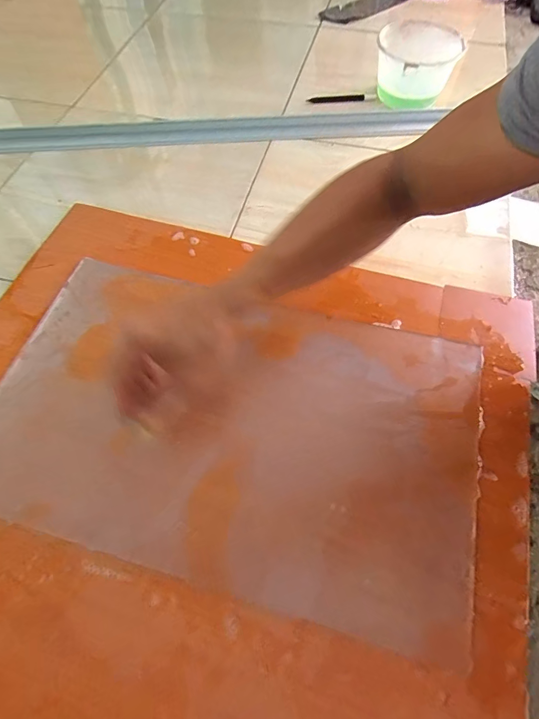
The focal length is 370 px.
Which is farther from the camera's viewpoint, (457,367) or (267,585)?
(457,367)

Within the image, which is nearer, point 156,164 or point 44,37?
point 156,164

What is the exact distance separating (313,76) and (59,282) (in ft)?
2.08

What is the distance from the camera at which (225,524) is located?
1.174 feet

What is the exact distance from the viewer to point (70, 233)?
530mm

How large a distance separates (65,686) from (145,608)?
3.08 inches

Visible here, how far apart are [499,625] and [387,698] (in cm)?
11.3

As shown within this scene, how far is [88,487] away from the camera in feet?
1.24

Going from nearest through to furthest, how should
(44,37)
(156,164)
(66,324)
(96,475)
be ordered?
(96,475) → (66,324) → (156,164) → (44,37)

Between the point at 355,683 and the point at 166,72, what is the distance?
3.286ft

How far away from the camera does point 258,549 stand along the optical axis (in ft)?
1.14

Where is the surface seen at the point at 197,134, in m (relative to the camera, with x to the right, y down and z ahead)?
(-0.124, -0.389, 0.642)

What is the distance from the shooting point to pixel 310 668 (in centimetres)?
31.0

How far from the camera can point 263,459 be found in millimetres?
384

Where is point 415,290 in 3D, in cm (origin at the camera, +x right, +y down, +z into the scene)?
(19.1, -8.9, 47.8)

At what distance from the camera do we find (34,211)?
56.9cm

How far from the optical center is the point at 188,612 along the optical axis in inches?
12.87

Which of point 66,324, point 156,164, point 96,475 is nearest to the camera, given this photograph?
point 96,475

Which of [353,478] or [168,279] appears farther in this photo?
[168,279]

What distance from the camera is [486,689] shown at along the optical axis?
297 millimetres

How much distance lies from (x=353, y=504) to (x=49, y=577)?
291 mm

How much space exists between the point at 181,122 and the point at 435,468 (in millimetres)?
670

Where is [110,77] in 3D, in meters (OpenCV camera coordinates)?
(-0.324, -0.575, 0.762)
